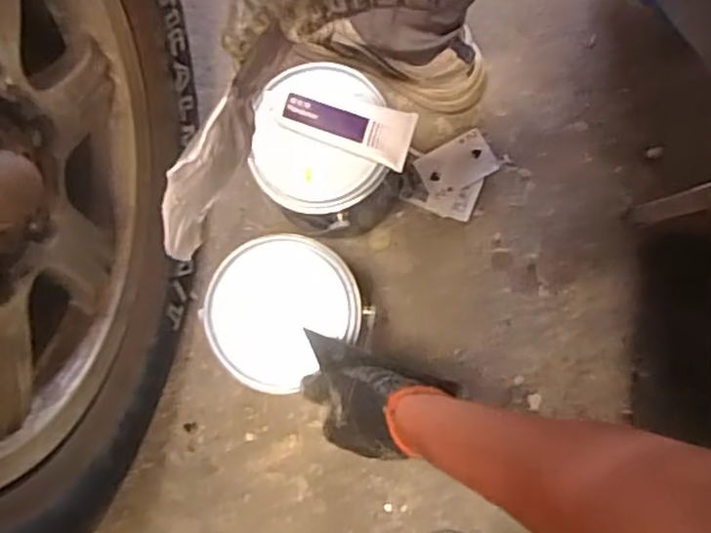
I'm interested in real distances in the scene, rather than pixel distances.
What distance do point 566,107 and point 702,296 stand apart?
0.26m

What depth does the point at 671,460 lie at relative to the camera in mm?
339

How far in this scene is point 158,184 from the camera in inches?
28.18

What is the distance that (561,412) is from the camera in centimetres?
74.5

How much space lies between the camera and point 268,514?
2.509 feet

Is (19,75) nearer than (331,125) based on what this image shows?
Yes

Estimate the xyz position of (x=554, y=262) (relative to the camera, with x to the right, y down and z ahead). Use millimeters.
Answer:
(222, -5, 776)

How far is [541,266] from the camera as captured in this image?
77.7 cm

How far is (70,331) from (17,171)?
19.6 centimetres

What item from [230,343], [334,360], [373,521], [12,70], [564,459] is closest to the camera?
[564,459]

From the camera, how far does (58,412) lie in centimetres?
57.2

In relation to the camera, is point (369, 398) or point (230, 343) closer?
point (369, 398)

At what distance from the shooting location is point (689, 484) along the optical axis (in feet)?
1.05

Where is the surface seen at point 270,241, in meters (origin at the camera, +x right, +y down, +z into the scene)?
(-0.080, -0.023, 0.648)

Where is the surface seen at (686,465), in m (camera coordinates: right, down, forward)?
(0.158, 0.095, 0.332)

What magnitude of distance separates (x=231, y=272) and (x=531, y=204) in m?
0.35

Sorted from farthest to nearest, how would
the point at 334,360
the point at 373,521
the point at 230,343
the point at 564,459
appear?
the point at 373,521 > the point at 230,343 > the point at 334,360 > the point at 564,459

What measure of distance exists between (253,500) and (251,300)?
0.26 metres

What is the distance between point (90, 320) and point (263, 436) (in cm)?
24.1

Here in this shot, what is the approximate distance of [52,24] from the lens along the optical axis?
58.4 centimetres

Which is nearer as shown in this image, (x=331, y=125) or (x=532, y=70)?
(x=331, y=125)

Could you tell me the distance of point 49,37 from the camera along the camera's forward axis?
58.7 cm

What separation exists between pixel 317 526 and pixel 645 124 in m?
0.57
